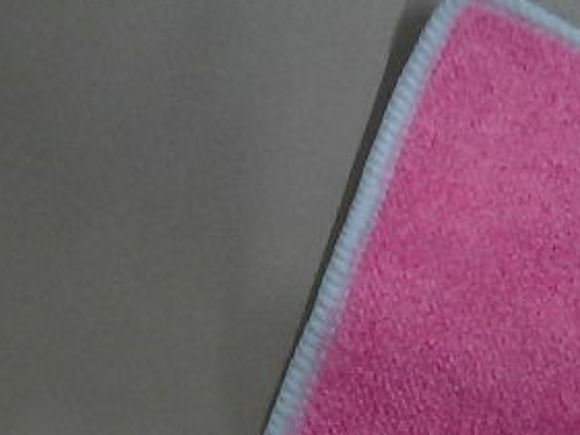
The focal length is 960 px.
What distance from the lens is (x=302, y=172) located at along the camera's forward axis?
0.694ft

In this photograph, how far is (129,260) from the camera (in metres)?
0.20

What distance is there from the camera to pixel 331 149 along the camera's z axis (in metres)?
0.21

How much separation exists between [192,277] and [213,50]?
4.8 centimetres

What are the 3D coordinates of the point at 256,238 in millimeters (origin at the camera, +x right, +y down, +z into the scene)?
(-7, 4, 209)

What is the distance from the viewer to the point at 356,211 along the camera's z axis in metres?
0.21

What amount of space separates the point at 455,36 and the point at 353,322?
6.9 centimetres

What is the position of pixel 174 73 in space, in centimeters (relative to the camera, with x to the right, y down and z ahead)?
(-2.3, -3.0, 20.5)

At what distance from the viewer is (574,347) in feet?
0.74

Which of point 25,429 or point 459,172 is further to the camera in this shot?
point 459,172

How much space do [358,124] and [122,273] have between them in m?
0.06

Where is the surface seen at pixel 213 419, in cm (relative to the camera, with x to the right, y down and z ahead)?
(-1.6, 4.3, 20.7)

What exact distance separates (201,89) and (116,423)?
0.234 ft

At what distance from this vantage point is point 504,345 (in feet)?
0.72

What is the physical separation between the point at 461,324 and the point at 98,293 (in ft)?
0.26

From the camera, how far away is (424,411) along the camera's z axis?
0.22 meters

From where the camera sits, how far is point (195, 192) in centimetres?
20.6

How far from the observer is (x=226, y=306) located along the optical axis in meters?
0.21

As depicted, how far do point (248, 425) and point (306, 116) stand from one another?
0.224ft
